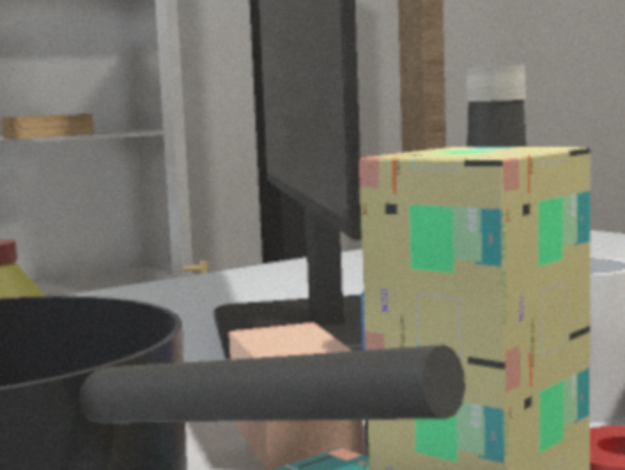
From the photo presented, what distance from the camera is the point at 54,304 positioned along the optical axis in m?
0.568

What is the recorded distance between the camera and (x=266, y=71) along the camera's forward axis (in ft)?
3.750

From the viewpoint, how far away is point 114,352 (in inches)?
21.95

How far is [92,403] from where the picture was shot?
15.62 inches

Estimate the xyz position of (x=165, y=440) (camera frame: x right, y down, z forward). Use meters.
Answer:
(-0.065, 0.092, 0.450)

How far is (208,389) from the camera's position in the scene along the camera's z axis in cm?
35.2

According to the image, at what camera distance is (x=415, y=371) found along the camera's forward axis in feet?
0.963

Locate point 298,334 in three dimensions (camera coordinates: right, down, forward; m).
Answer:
(-0.009, 0.065, 0.667)

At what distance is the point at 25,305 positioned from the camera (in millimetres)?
570

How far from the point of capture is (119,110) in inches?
73.33

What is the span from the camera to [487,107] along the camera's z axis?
513 mm
